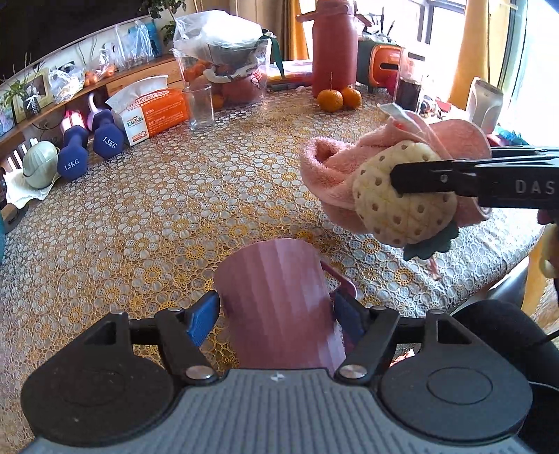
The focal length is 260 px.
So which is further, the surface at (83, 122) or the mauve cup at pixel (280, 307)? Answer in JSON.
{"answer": "surface at (83, 122)"}
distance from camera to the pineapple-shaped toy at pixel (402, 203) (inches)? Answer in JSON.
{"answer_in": 6.1}
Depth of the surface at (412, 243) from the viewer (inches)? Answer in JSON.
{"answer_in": 6.6}
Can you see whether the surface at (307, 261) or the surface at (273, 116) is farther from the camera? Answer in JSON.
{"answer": "surface at (273, 116)"}
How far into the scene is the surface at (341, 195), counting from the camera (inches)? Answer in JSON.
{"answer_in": 7.6}
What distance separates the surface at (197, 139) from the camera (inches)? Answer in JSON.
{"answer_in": 15.7}
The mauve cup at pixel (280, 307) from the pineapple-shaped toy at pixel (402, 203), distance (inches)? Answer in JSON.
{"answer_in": 4.0}
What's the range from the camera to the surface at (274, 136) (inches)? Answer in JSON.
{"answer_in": 15.6}
